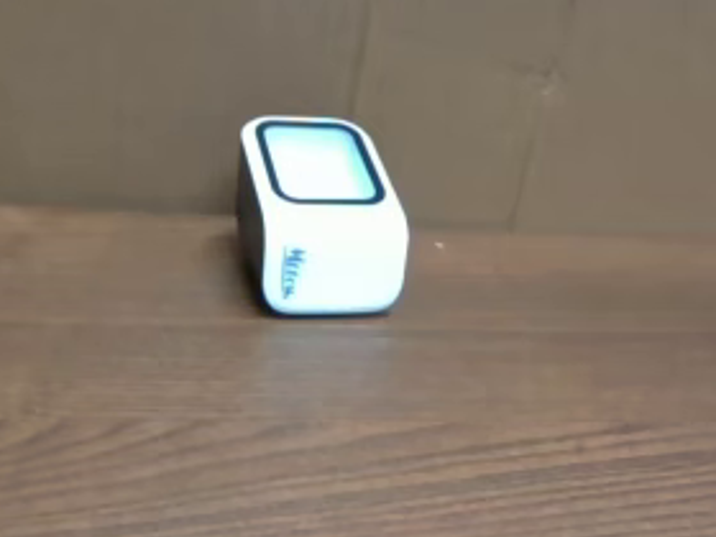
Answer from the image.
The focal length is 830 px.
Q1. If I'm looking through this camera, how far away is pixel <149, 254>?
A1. 54.6 cm

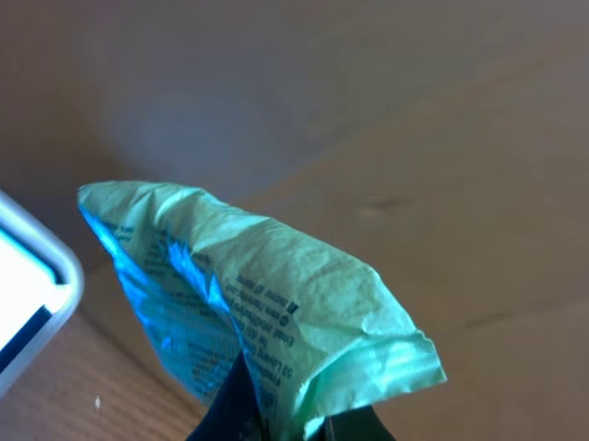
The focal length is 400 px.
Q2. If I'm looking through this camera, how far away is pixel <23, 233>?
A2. 18.9 cm

